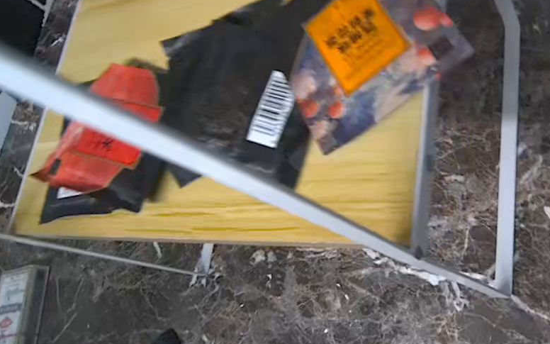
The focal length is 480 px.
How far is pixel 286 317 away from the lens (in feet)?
1.341

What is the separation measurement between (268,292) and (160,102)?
0.193 meters

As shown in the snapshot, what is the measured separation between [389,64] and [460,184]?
0.552ft

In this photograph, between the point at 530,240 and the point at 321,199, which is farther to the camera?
the point at 530,240

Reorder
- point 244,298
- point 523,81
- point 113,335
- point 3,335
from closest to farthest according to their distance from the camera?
1. point 523,81
2. point 244,298
3. point 113,335
4. point 3,335

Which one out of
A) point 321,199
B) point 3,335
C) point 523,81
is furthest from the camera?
point 3,335

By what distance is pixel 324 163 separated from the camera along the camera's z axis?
0.223 meters

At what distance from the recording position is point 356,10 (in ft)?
0.755

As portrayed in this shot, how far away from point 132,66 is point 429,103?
213mm

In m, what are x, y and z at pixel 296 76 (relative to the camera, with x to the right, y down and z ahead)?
(0.013, -0.044, 0.239)

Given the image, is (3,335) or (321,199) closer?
(321,199)

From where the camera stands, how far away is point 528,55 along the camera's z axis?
33.7 cm

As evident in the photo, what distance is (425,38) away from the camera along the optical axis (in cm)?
20.6

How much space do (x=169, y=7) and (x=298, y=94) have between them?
14.4 centimetres

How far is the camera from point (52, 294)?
609 mm

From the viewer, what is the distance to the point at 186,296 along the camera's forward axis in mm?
485

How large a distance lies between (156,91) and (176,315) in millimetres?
245

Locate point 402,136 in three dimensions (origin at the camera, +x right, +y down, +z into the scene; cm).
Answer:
(5.5, -1.4, 20.0)

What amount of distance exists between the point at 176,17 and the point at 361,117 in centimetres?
16.7

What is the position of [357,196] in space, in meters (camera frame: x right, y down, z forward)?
(0.037, 0.010, 0.206)

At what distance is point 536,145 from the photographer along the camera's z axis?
31.4 centimetres

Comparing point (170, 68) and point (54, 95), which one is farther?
point (170, 68)

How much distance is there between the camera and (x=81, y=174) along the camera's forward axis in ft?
1.016
